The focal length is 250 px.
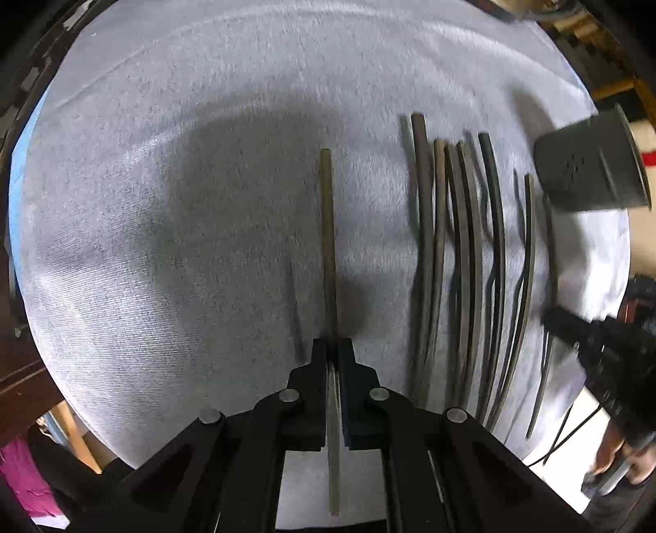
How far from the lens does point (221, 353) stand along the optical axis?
0.355ft

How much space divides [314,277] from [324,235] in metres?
0.019

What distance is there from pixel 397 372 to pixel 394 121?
0.131 m

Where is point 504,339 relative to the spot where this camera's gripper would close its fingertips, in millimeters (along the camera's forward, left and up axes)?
(3, -117, -4)

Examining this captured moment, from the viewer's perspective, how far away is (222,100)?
9.6 centimetres

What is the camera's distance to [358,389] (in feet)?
0.264

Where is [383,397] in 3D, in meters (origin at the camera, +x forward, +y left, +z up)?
(0.072, -0.018, -0.037)

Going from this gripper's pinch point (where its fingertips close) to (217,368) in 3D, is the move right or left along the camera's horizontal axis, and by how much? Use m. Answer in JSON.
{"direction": "left", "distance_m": 0.053}

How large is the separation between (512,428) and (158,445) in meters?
0.274

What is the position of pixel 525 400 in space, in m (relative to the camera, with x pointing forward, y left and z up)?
(0.146, -0.169, -0.102)

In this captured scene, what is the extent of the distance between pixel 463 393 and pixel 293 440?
0.389 feet

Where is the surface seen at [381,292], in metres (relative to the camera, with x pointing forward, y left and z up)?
(0.115, -0.025, -0.005)

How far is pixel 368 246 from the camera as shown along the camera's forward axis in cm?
11.2

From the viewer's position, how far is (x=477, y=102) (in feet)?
0.369

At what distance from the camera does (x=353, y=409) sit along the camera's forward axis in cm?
7.2

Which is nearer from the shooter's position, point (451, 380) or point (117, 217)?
point (117, 217)

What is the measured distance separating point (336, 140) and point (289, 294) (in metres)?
0.076

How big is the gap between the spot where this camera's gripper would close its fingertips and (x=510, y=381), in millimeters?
139

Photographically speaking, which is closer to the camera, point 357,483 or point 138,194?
point 138,194

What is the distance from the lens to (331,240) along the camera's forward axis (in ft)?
0.359

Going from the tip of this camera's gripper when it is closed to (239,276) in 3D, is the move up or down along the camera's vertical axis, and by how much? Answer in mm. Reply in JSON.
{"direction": "up", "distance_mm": 37}

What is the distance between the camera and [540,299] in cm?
13.6

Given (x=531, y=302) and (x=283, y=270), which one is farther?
(x=531, y=302)

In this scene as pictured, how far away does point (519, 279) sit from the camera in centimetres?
13.0

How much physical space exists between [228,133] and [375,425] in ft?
0.440
